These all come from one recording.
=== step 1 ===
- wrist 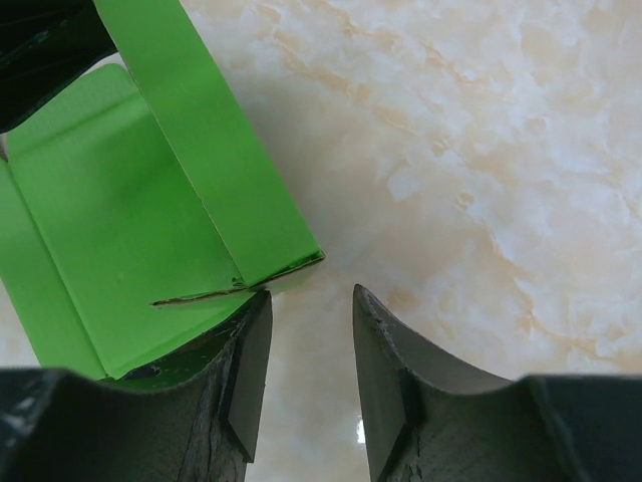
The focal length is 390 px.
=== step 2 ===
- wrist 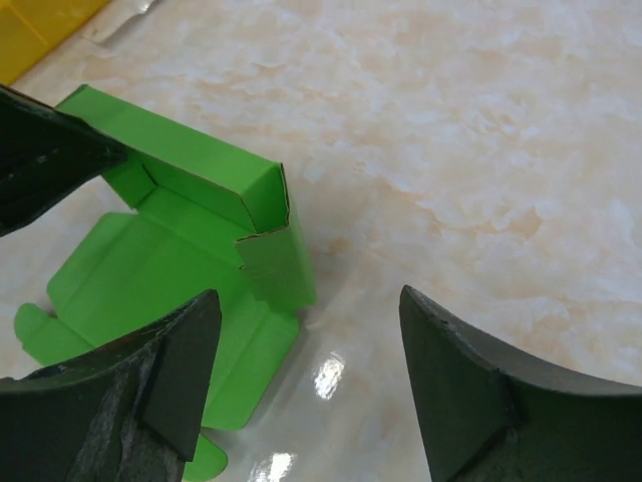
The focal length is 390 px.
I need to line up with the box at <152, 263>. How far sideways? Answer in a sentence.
The horizontal offset in the image from the tool tip to the box at <152, 263> is 98 millimetres left.
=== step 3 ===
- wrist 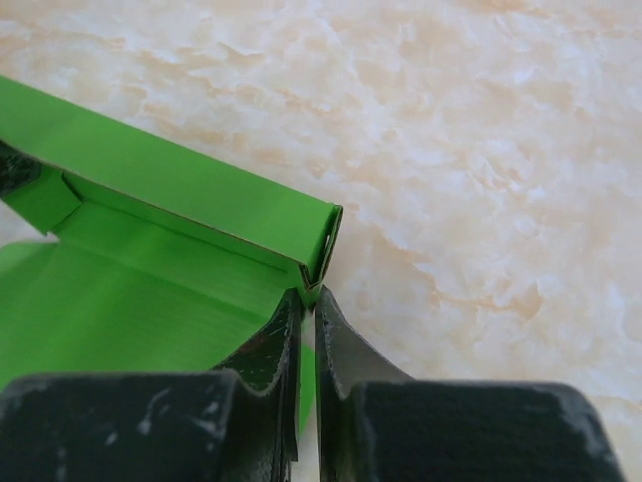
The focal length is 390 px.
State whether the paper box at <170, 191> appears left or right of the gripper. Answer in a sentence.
In this image, the paper box at <170, 191> sits on the gripper's left.
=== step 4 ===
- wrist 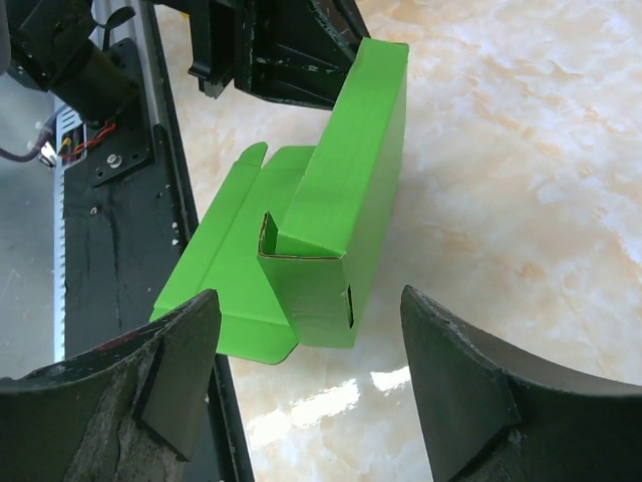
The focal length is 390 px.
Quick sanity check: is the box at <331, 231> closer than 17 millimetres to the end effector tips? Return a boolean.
false
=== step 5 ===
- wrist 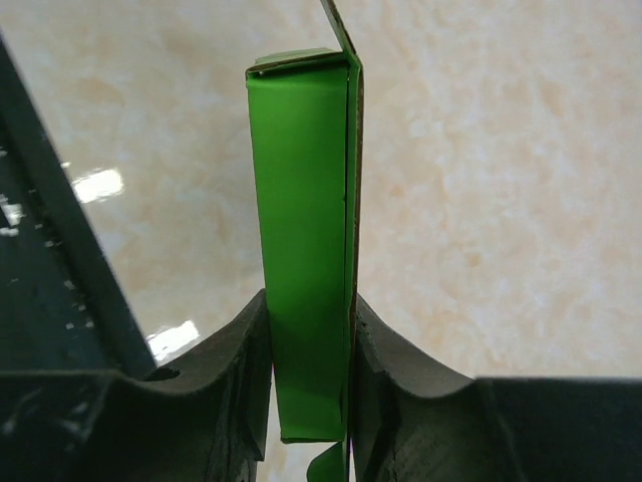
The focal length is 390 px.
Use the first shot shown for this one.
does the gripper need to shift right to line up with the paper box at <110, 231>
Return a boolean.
false
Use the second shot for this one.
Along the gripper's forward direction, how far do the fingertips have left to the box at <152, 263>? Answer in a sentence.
The axial distance from the jaws to the box at <152, 263> is 64 millimetres.
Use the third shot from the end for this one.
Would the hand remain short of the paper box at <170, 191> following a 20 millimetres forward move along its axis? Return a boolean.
false
